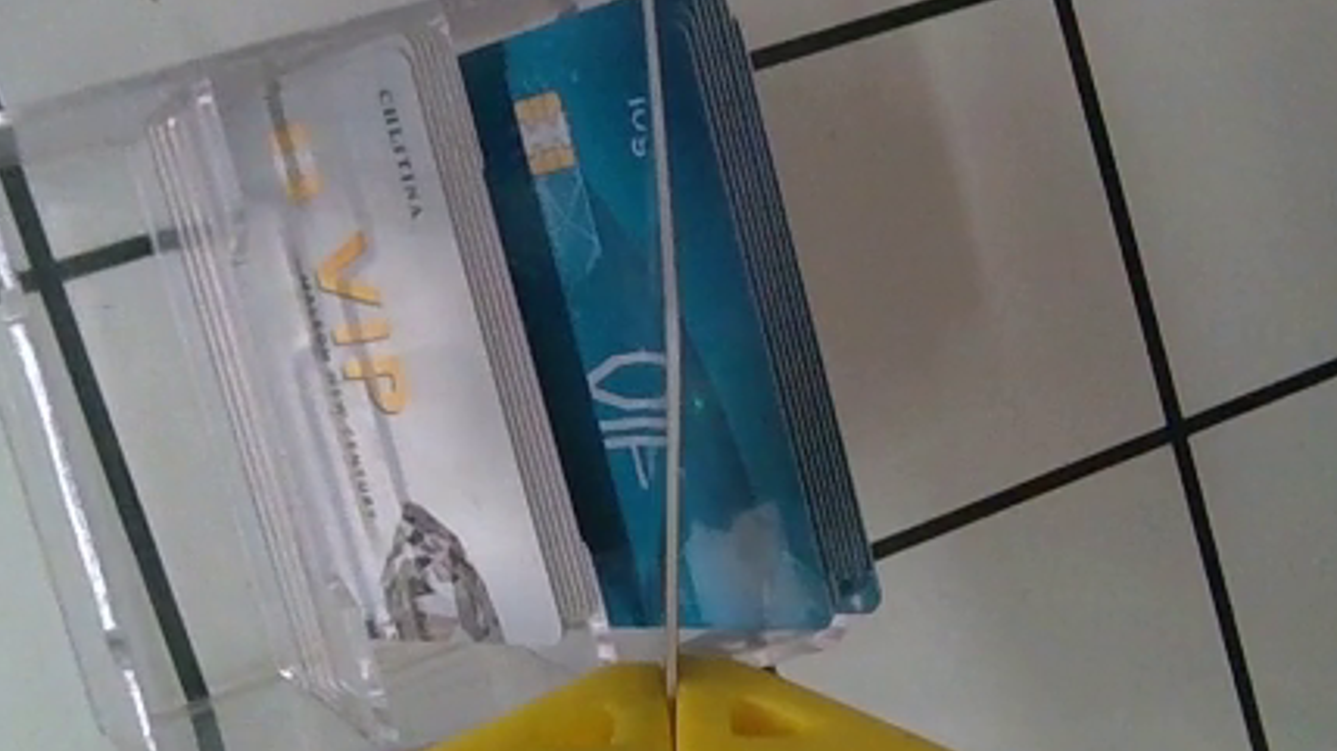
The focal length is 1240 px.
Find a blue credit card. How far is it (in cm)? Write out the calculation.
Pixel: (562, 98)
Opposite edges: (572, 16), (720, 632)
Size in pixels = sqrt((720 - 572)^2 + (632 - 16)^2) = 634 px
Actual size: about 8.7 cm
Distance = focal length * actual size / size in pixels = 1240 * 8.7 / 634 = 17.0 cm
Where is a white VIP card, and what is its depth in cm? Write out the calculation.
Pixel: (437, 543)
Opposite edges: (302, 70), (453, 636)
Size in pixels = sqrt((453 - 302)^2 + (636 - 70)^2) = 586 px
Actual size: about 8.5 cm
Distance = focal length * actual size / size in pixels = 1240 * 8.5 / 586 = 18.0 cm
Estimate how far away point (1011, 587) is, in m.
0.251
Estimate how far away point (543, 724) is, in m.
0.077
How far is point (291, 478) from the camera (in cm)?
19.4
